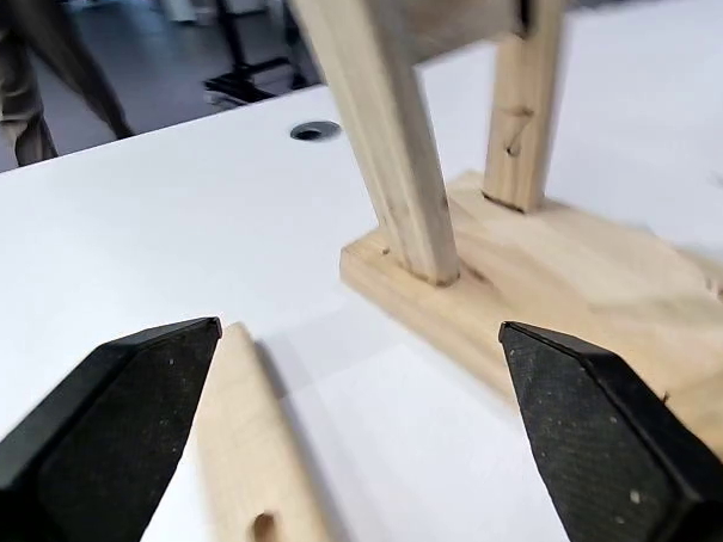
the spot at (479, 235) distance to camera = 8 in
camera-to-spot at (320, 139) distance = 16 in
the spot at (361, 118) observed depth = 6 in
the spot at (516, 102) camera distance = 7 in
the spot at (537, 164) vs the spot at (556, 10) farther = The spot at (537, 164)
